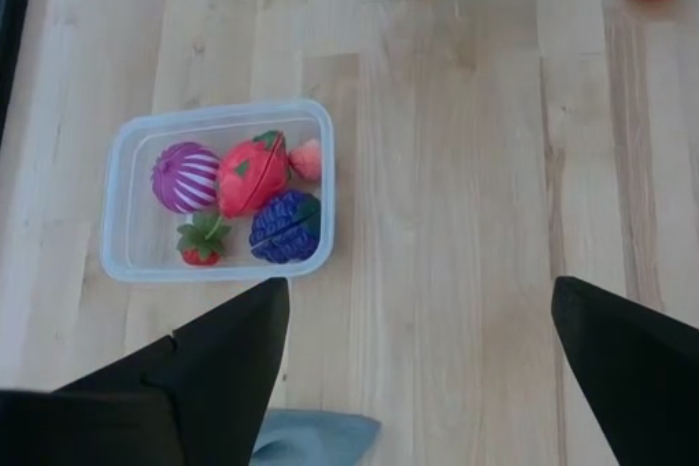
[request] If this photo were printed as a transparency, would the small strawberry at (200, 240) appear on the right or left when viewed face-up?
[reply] Left
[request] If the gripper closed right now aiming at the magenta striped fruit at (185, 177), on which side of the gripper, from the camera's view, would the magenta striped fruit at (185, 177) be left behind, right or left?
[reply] Left
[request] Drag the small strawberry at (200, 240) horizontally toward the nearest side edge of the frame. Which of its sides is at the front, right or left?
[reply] Left
